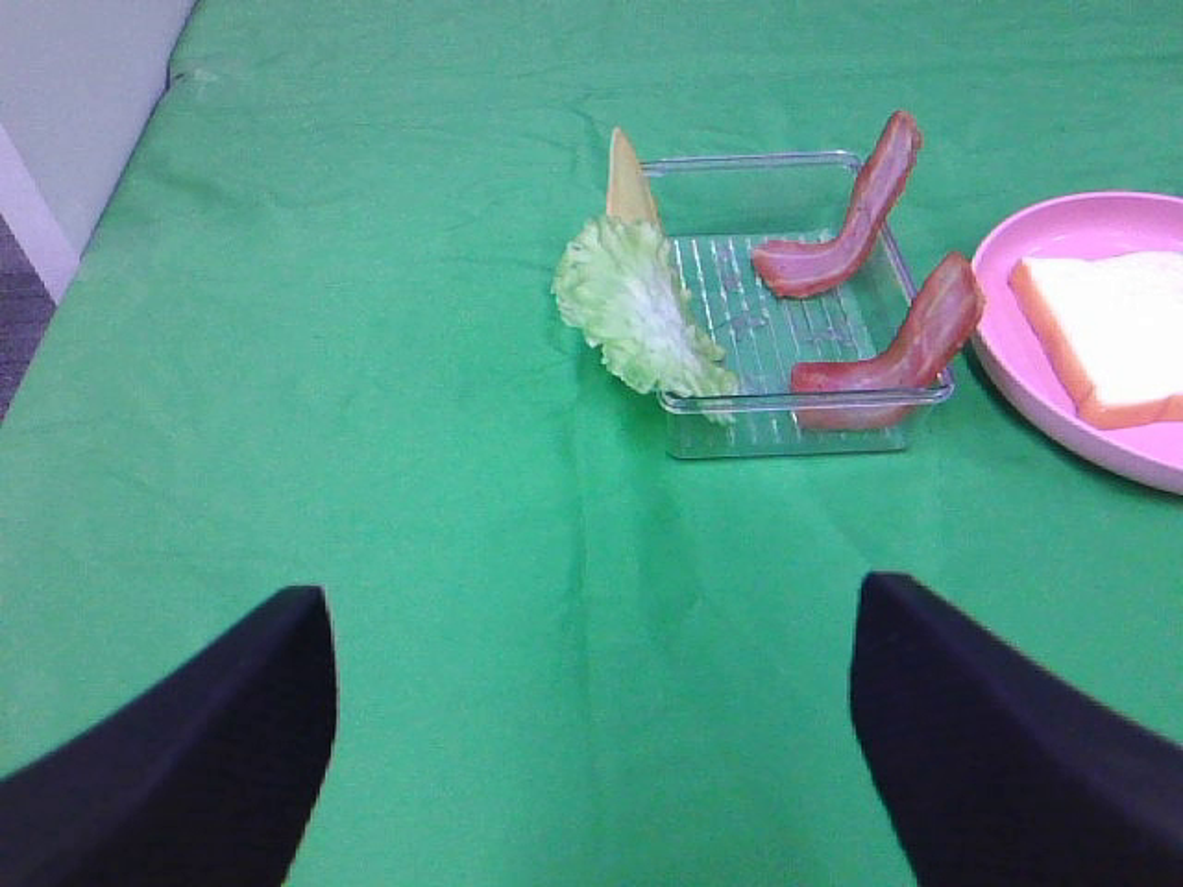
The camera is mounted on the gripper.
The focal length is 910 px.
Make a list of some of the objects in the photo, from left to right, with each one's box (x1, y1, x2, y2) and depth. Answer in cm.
green lettuce leaf: [553, 216, 738, 397], 43.9 cm
bread slice: [606, 128, 662, 229], 48.4 cm
pink plate: [972, 190, 1183, 493], 53.5 cm
bread slice: [1009, 251, 1183, 429], 46.9 cm

